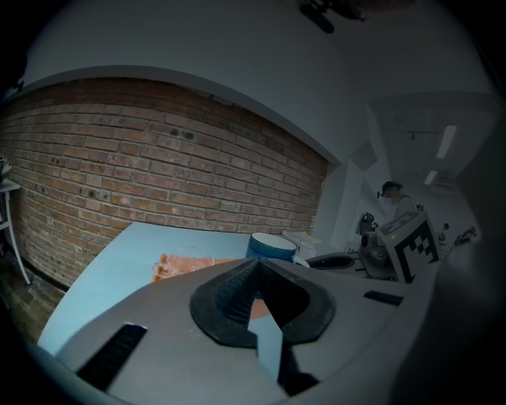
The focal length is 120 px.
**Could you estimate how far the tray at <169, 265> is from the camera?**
about 190 mm

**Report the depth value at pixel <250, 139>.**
about 601 mm

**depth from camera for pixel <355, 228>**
about 1565 mm

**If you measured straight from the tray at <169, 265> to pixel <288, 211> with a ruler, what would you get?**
about 743 mm

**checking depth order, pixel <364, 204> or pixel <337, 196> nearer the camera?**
pixel <337, 196>

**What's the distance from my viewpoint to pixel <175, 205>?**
about 494 mm

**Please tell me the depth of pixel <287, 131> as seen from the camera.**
about 697 mm

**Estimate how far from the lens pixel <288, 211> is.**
about 814 mm

